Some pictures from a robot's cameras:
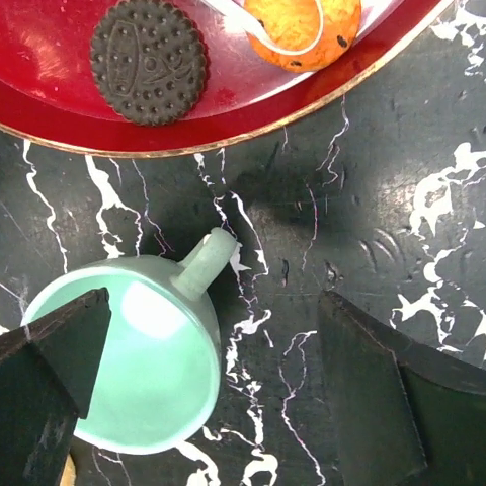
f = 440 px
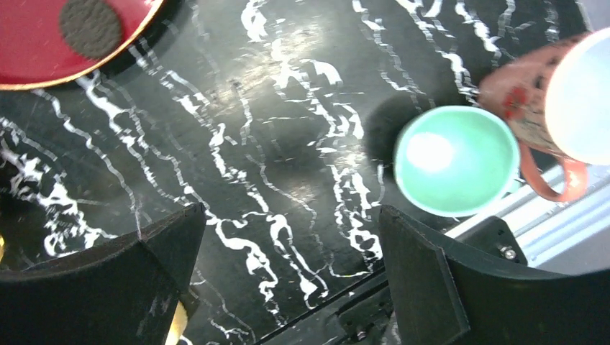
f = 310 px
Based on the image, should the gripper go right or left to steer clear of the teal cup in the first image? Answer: Right.
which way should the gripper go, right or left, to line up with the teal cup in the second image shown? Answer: Right.
